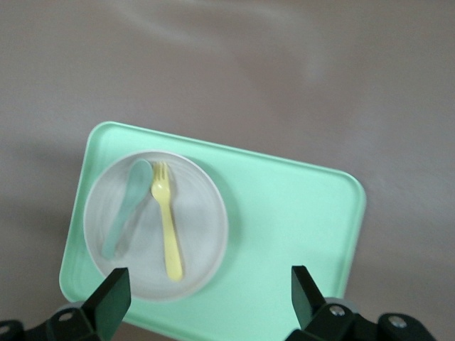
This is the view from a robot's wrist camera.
Is the plate more than 80 millimetres wide, edge to edge? (yes/no)

yes

How much distance separates the camera from the tray?

roughly 351 millimetres

